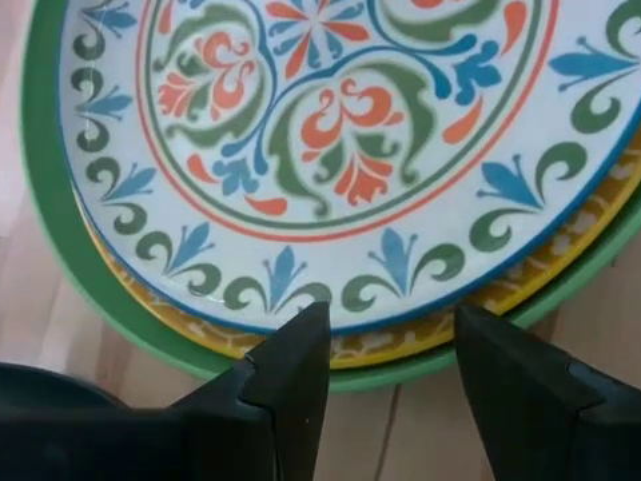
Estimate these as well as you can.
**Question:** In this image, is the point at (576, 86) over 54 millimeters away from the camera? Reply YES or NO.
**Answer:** YES.

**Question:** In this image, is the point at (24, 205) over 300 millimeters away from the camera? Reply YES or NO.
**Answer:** NO.

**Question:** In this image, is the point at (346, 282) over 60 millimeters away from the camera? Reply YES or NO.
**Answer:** YES.

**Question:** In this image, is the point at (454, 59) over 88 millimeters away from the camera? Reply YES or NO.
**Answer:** YES.

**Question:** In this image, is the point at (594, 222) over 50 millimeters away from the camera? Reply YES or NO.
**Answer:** YES.

